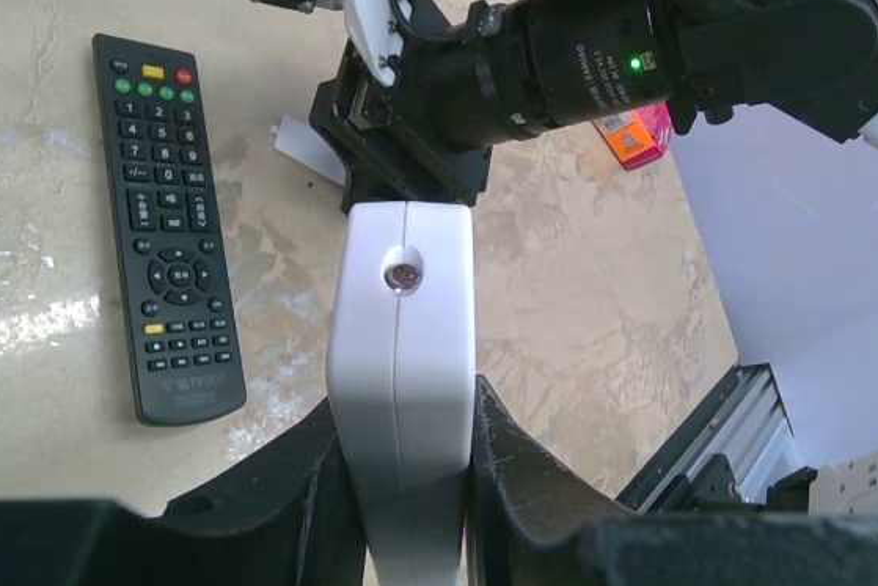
would the black remote be more than 90 mm across
(yes/no)
no
Along its longest axis, how long is the black remote? Answer in millimetres.
approx. 183 mm
From this vantage point, how far off is the black remote? Answer in millimetres.
approx. 278 mm
